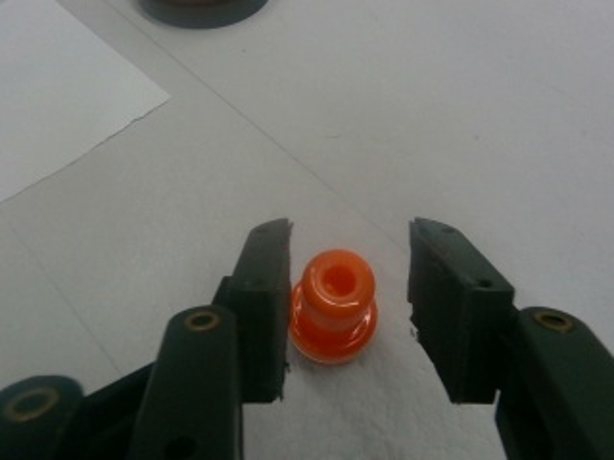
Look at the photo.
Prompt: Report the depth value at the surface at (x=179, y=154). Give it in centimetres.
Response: 16.2 cm.

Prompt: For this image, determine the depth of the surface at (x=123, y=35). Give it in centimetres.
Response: 19.4 cm.

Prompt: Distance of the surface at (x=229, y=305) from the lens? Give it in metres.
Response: 0.072 m.

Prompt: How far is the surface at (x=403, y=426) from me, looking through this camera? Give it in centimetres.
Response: 11.9 cm.

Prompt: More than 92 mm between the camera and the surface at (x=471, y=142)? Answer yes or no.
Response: Yes.

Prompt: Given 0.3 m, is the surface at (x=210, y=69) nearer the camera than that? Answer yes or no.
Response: Yes.

